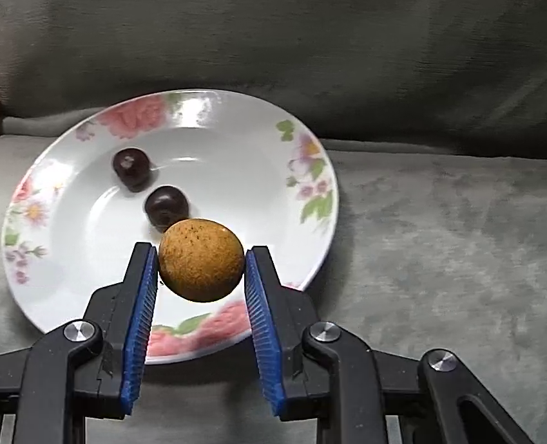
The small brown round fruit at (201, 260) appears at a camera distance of 4.6 in.
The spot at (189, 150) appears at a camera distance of 9.5 in.
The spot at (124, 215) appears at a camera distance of 8.7 in.
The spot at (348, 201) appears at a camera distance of 8.9 in.
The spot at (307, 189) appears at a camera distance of 7.9 in.
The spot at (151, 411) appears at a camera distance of 6.1 in.
